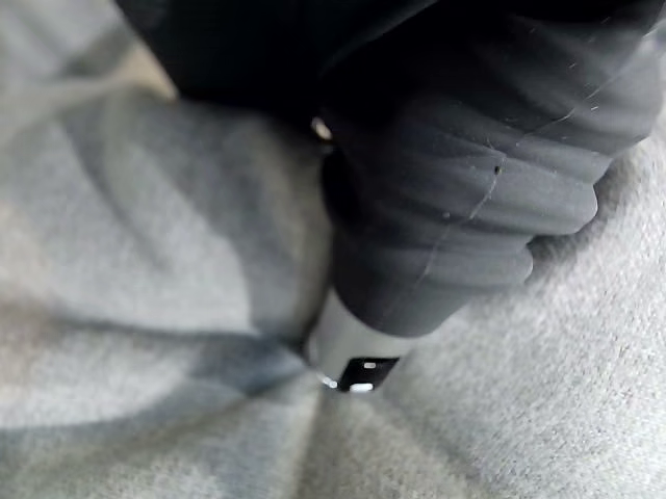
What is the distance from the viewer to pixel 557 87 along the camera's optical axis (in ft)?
0.235

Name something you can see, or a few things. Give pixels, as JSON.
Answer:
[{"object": "ribbed cover", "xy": [468, 157]}]

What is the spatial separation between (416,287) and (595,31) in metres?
0.056

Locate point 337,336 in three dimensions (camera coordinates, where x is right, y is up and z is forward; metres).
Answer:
(-0.001, -0.021, 0.099)

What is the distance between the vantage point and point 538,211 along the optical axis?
0.073 meters

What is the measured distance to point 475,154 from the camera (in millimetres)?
68

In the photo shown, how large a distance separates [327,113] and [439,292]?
2.12 inches

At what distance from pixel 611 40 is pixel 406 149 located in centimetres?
3.8

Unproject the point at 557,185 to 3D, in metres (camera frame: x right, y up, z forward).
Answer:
(0.048, 0.018, 0.072)

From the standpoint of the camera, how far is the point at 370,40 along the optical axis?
70 mm

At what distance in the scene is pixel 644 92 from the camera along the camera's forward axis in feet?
0.203

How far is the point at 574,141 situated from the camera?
6.7 cm

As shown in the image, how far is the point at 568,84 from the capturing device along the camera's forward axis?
0.227 feet

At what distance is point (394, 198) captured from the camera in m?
0.076
